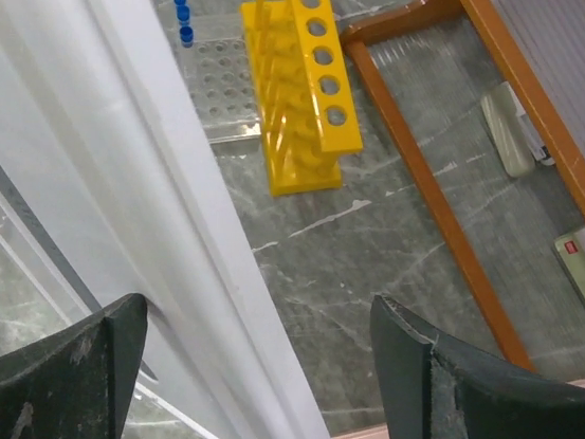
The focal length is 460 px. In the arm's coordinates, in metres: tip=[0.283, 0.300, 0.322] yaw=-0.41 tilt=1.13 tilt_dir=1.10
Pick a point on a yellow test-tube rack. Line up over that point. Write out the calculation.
Yellow test-tube rack: pixel (302, 92)
Going straight down, the gripper lands at: (259, 305)
Gap right in the picture ~ 0.057 m
Gap up in the picture ~ 0.232 m
Picture right, in the arm's axes = (cos(yaw), sin(yaw)) = (cos(-0.41), sin(-0.41)) = (0.917, -0.399)
Picture up, in the arm's axes = (-sin(yaw), cos(yaw)) = (0.399, 0.917)
Move = gap right * picture right + gap up * picture up = 0.057 * (0.917, -0.399) + 0.232 * (0.399, 0.917) = (0.145, 0.190) m
New position = tip + move = (0.283, 0.300) + (0.145, 0.190) = (0.428, 0.490) m
Distance to move = sqrt(0.145**2 + 0.190**2) = 0.239 m
Lined up before moving (within 0.02 m)? 0.239 >= 0.02, so no
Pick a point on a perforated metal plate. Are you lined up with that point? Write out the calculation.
Perforated metal plate: pixel (227, 92)
Going straight down, the gripper lands at: (259, 305)
Gap right in the picture ~ -0.012 m
Gap up in the picture ~ 0.279 m
Picture right, in the arm's axes = (cos(yaw), sin(yaw)) = (cos(-0.41), sin(-0.41)) = (0.917, -0.399)
Picture up, in the arm's axes = (-sin(yaw), cos(yaw)) = (0.399, 0.917)
Move = gap right * picture right + gap up * picture up = -0.012 * (0.917, -0.399) + 0.279 * (0.399, 0.917) = (0.100, 0.261) m
New position = tip + move = (0.283, 0.300) + (0.100, 0.261) = (0.383, 0.561) m
Distance to move = sqrt(0.100**2 + 0.261**2) = 0.280 m
Lined up (within 0.02 m)? 0.280 >= 0.02, so no
